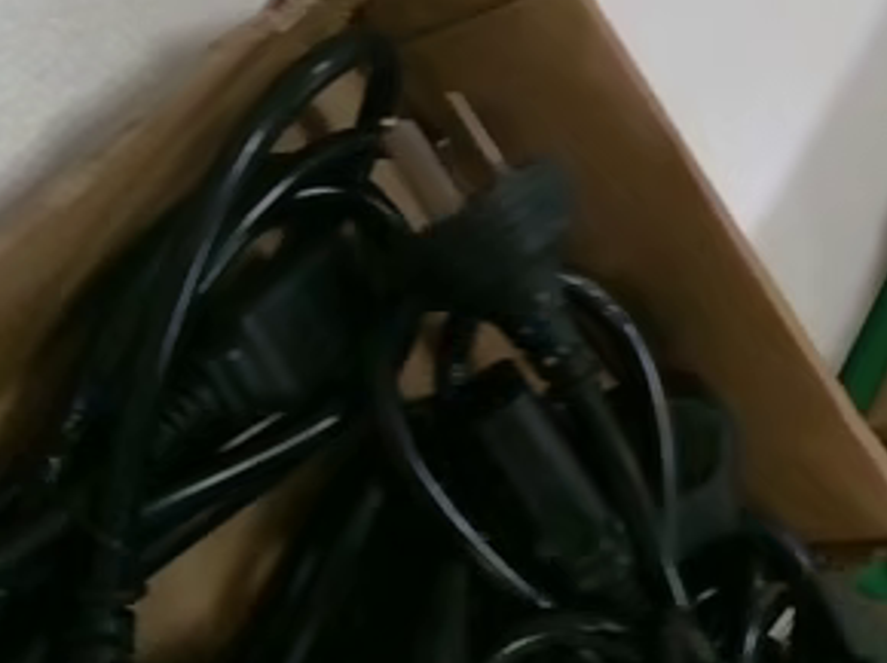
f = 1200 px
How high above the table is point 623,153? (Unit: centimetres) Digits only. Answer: 4.6
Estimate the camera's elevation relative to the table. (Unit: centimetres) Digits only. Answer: 21.3
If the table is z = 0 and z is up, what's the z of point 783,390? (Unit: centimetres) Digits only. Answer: 4.5
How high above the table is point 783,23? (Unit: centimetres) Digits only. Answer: 0.0
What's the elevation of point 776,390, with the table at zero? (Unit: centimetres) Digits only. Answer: 4.3
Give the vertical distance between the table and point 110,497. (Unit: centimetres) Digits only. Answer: 3.1
